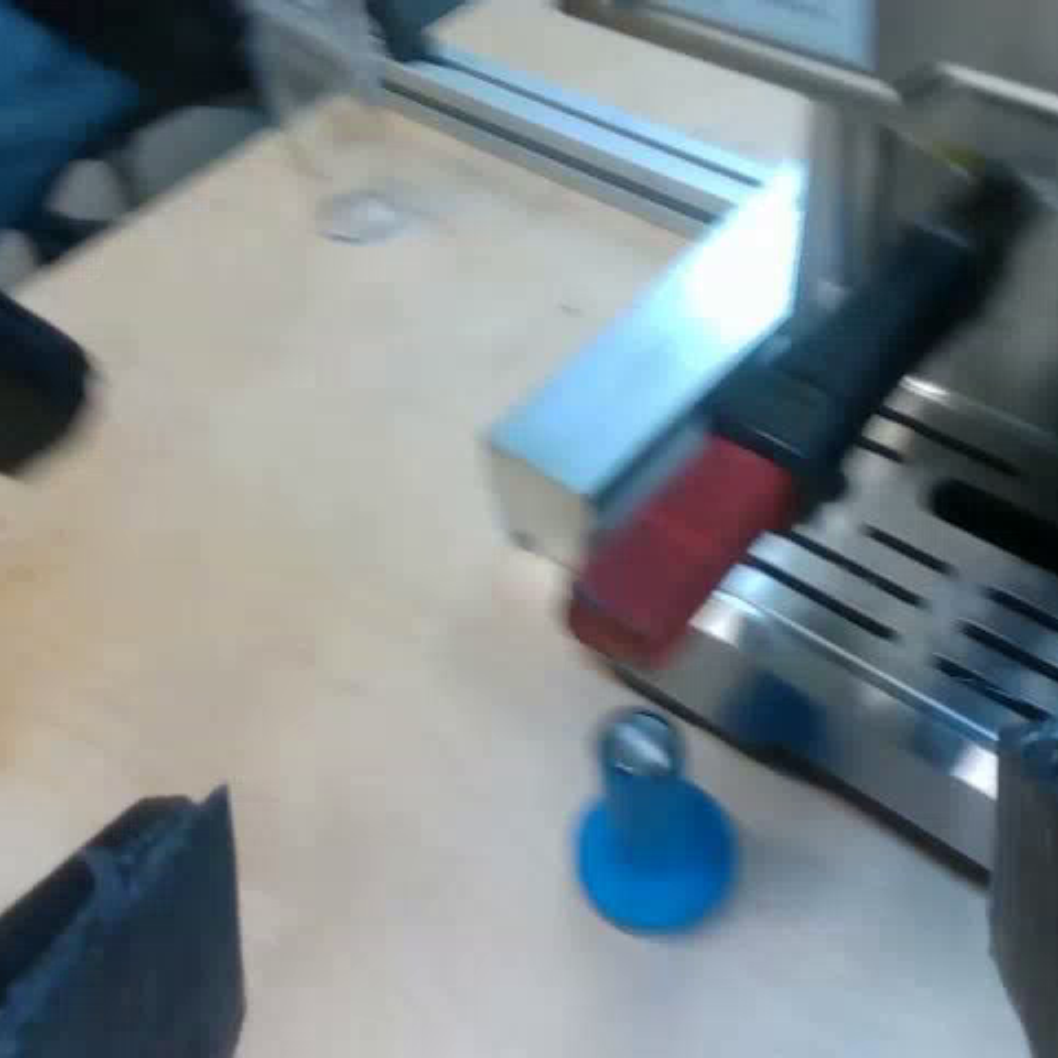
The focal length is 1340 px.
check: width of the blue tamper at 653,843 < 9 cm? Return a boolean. True
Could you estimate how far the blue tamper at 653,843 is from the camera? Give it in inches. 15.3 in
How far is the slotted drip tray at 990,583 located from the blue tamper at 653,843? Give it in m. 0.128 m
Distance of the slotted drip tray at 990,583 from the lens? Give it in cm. 40.7 cm
